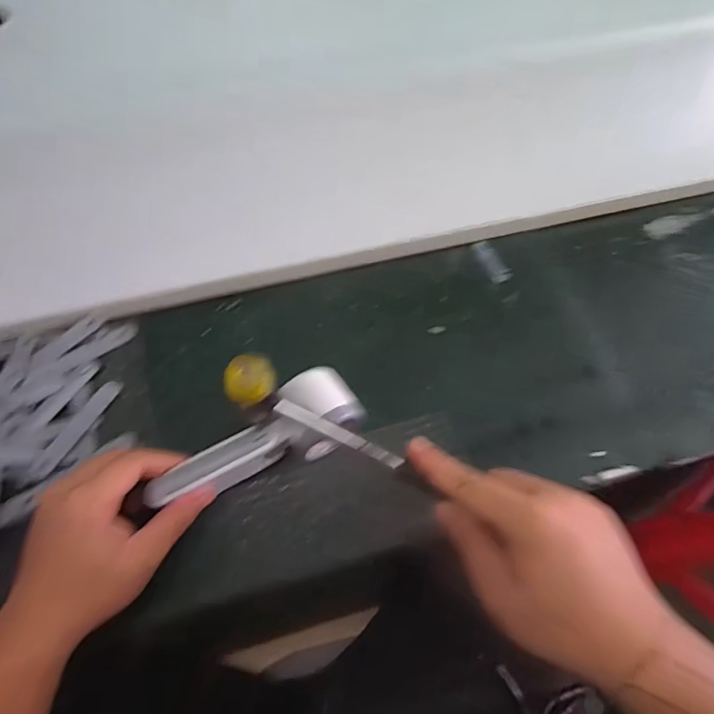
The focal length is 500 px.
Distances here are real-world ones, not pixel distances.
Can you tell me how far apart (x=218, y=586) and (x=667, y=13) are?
85.5cm

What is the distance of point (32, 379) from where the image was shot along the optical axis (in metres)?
0.43

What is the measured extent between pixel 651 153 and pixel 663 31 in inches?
6.27

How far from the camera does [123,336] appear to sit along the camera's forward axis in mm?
461

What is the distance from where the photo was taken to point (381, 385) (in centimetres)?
45.4

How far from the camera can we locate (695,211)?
56.7cm

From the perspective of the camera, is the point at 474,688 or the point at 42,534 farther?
the point at 474,688

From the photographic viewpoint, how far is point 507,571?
0.28 metres

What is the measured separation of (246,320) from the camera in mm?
479

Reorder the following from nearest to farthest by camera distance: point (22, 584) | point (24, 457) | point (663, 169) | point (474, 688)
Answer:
point (22, 584), point (24, 457), point (474, 688), point (663, 169)

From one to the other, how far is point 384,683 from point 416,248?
42.2 centimetres

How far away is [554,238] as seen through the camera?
536 mm

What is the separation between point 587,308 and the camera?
502 mm

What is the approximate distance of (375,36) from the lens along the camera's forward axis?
24.17 inches

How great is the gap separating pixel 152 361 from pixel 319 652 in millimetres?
397

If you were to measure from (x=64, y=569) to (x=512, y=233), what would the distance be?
19.28 inches

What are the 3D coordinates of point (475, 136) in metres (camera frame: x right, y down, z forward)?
(0.159, -0.295, 0.664)

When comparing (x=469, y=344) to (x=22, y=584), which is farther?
(x=469, y=344)

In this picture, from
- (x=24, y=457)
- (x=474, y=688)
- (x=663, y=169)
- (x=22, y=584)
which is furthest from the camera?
(x=663, y=169)

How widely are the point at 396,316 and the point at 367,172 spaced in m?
0.26

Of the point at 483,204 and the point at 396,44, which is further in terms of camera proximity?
the point at 483,204

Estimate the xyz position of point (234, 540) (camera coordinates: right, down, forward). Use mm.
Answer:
(-95, 142, 383)

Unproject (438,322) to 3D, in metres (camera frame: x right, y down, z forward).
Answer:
(0.080, -0.034, 0.489)
